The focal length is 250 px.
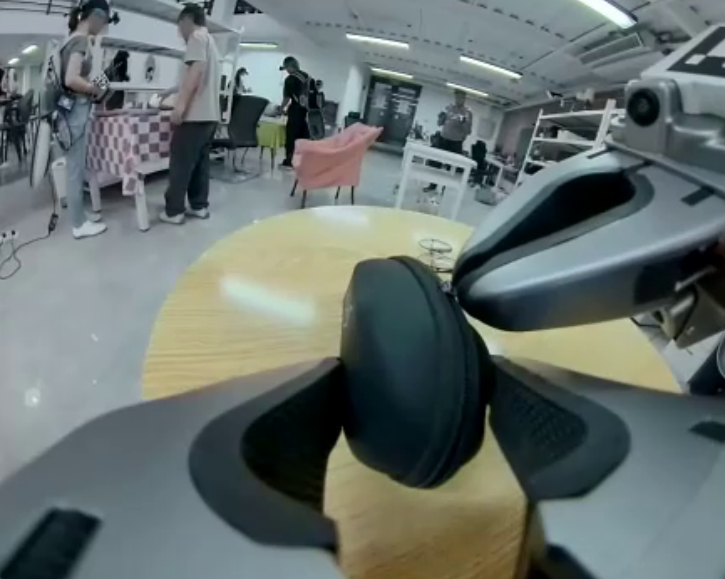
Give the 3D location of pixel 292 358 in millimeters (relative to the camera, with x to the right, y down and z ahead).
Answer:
(-53, 52, 194)

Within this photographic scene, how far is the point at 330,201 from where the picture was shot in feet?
8.714

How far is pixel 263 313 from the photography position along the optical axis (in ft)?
0.735

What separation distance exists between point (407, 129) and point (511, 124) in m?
2.371

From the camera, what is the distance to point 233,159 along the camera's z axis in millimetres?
2990

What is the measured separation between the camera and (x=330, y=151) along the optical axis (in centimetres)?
191.6

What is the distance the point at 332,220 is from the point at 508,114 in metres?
6.167

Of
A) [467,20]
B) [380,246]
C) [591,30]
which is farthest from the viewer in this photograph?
[467,20]

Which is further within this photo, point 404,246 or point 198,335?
point 404,246

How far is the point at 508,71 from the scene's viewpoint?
290.6cm

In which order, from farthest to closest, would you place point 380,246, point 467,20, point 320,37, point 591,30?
point 320,37 → point 467,20 → point 591,30 → point 380,246

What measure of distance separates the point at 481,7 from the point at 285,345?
425.6cm

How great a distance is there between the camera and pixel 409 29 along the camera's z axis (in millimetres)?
3095

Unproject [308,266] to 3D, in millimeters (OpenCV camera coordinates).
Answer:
(-61, -25, 290)

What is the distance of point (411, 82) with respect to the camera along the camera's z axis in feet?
13.846

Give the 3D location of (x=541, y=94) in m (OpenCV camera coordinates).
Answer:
(3.615, -3.976, 3.395)

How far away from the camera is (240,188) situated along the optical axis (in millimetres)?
2576

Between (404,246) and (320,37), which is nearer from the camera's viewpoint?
(404,246)

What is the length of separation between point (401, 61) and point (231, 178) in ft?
14.161

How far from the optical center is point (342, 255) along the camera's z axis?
1.063ft

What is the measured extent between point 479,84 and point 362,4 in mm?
2952

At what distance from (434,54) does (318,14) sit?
248.4cm

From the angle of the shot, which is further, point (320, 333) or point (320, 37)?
point (320, 37)
